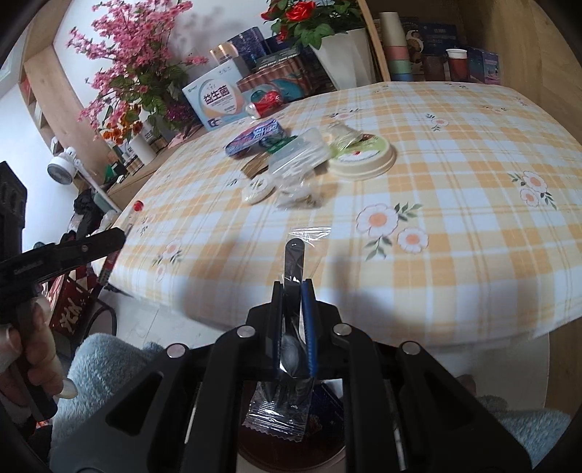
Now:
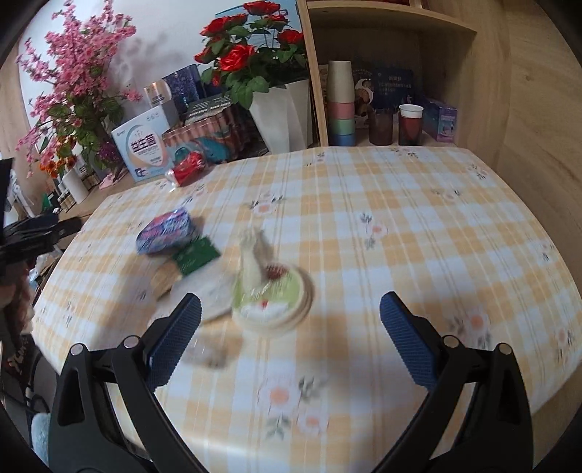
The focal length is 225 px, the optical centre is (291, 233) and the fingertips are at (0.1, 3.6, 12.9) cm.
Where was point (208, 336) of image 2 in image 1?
[306, 186]
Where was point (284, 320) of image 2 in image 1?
[376, 160]
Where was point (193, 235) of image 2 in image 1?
[283, 135]
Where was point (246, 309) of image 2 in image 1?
[342, 157]
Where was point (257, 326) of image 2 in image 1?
[352, 169]
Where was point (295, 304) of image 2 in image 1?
[384, 150]
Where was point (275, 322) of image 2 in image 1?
[369, 162]
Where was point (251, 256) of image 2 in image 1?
[342, 128]
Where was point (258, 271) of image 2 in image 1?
[350, 135]
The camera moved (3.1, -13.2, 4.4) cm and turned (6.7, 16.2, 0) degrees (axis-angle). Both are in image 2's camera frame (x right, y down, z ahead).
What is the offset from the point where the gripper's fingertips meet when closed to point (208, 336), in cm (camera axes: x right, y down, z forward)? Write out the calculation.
Match in image 1: (306, 186)
Lens distortion: too large to triangulate
Depth by eye ≈ 21.1 cm
Right of the camera ≈ -9.0 cm
Down from the camera ≈ 11.1 cm
From the fingertips = (right, down, depth) - fingertips = (-9.0, 11.1, 21.1) - (0.1, 3.6, 12.9) = (-9.1, 7.5, 8.2) cm
Is that point where the fingertips would close? no
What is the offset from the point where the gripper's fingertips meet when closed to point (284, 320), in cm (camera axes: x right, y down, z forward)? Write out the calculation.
Match in image 1: (376, 160)
Lens distortion: too large to triangulate
Depth by eye ≈ 20.1 cm
Right of the camera ≈ -0.7 cm
Down from the camera ≈ 8.2 cm
From the fingertips = (right, down, depth) - fingertips = (-0.7, 8.2, 20.1) - (0.1, 3.6, 12.9) = (-0.8, 4.6, 7.2) cm
Is that point where the fingertips would close? no
